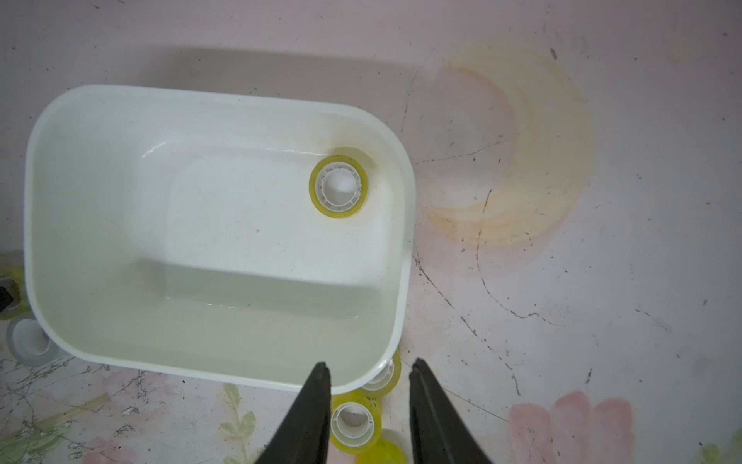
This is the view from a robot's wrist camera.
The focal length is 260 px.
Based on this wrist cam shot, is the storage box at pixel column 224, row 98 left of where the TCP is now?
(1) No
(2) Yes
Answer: 2
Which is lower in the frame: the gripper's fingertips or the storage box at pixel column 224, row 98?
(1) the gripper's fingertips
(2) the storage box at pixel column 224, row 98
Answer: 1
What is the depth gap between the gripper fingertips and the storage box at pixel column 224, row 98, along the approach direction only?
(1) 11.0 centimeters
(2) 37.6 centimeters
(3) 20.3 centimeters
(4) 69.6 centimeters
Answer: 1
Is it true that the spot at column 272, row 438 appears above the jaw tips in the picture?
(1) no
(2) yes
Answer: 1
